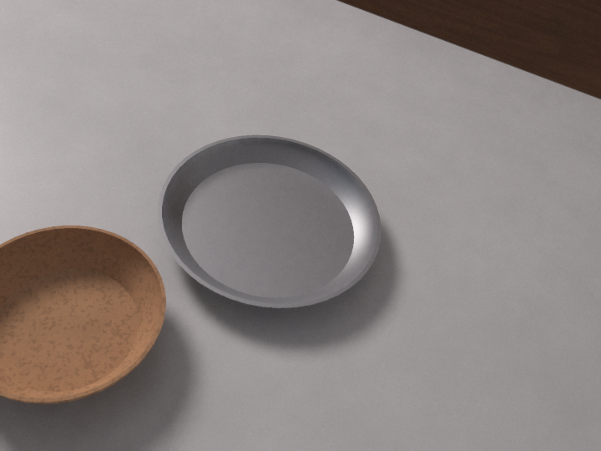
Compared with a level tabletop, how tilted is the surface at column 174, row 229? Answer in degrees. 41
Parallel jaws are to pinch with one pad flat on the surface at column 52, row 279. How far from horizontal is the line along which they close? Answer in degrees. 90
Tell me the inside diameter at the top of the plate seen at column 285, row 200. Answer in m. 0.13
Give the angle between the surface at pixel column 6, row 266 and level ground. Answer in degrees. 58
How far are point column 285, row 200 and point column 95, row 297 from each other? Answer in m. 0.14
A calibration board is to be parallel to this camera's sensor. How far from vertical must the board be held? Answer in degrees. 49
